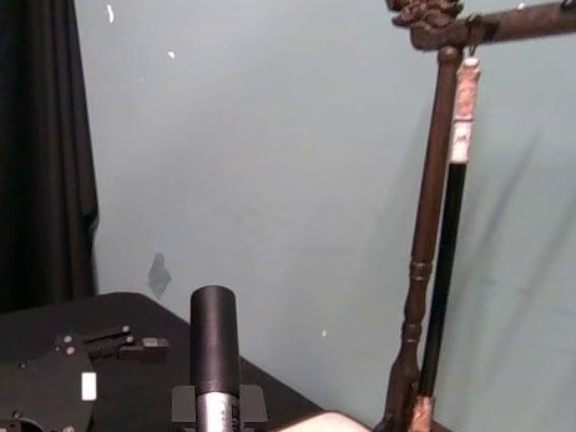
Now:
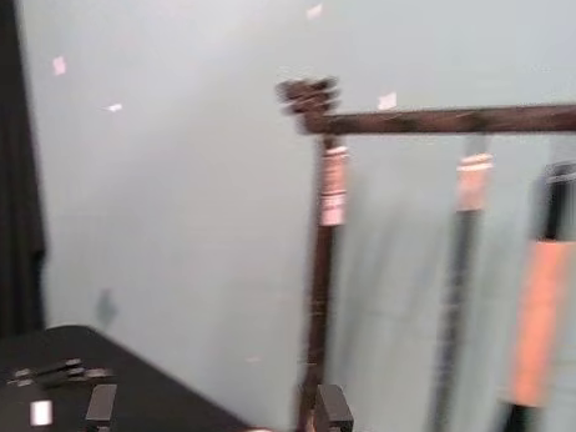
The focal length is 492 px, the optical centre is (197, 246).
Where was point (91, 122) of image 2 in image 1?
[144, 75]
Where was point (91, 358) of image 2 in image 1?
[143, 327]
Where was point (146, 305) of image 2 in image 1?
[201, 272]
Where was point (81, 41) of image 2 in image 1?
out of view
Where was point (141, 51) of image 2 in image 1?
out of view
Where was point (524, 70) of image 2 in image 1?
out of view
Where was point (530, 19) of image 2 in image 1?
out of view
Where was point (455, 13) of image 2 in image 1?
out of view
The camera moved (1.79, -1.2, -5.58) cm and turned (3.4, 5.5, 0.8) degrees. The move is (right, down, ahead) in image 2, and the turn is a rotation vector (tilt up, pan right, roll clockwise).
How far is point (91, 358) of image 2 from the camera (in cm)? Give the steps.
Same point in image 1: (143, 327)
Lens distortion: small
With the camera's turn undone = (143, 327) rotated by (-3.4, -5.5, -0.8) degrees = (95, 360)
Parallax in x = 95 - 91 = 4 px, too small to triangulate
Depth ≈ 63.7 cm
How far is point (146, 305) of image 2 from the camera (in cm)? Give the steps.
Same point in image 1: (201, 272)
Lens distortion: small
With the camera's turn undone = (201, 272) rotated by (-3.4, -5.5, -0.8) degrees = (154, 302)
Parallax in x = 154 - 146 = 8 px, too small to triangulate
Depth ≈ 77.2 cm
